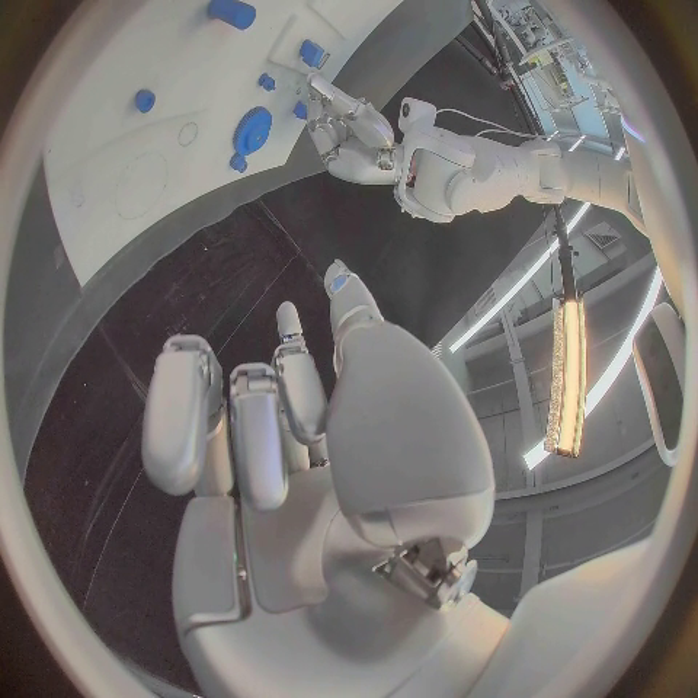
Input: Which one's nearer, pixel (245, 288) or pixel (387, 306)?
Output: pixel (245, 288)
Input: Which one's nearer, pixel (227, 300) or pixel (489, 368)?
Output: pixel (227, 300)
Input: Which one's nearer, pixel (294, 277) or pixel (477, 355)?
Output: pixel (294, 277)
